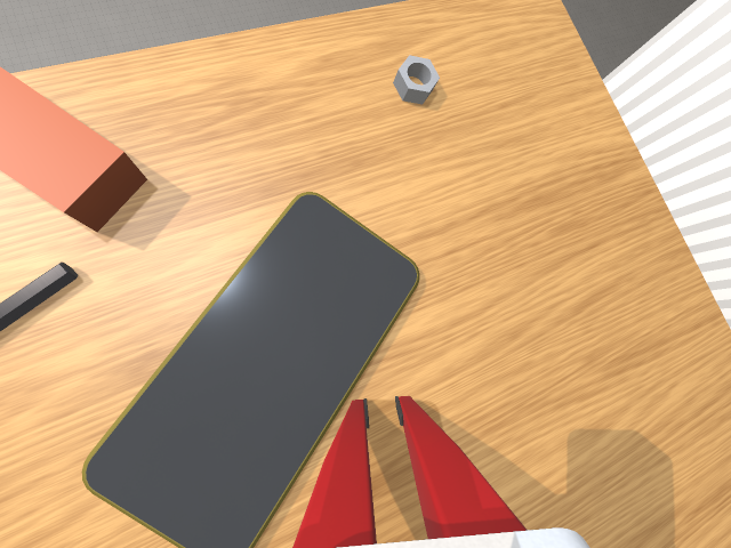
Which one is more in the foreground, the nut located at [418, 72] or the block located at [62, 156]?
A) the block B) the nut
A

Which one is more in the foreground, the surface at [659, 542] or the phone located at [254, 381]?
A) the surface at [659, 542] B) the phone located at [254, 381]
B

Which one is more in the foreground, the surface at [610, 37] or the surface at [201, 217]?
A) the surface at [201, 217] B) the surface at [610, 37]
A

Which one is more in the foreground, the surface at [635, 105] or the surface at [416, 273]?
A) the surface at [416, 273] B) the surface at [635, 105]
A

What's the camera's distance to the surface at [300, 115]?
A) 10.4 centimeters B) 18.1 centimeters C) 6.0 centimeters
B

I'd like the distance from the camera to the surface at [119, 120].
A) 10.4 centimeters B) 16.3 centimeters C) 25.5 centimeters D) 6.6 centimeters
B

